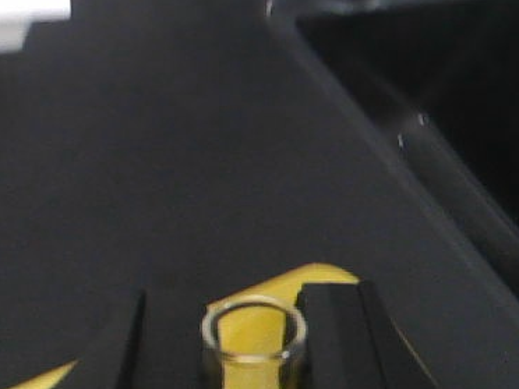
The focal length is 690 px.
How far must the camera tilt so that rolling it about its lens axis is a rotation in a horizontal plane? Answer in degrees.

46

